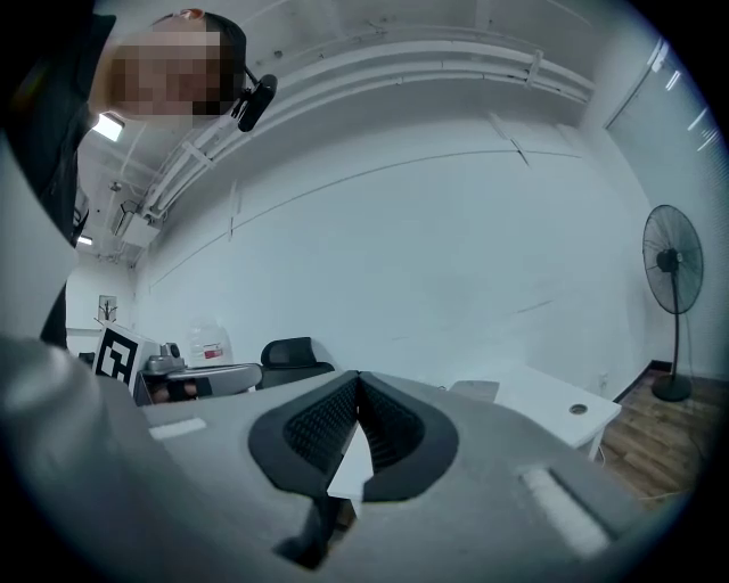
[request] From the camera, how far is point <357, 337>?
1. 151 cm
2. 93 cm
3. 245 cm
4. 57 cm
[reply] 2. 93 cm
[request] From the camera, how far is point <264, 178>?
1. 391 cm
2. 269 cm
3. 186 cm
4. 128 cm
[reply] 4. 128 cm
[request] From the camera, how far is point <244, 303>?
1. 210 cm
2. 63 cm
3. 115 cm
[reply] 3. 115 cm
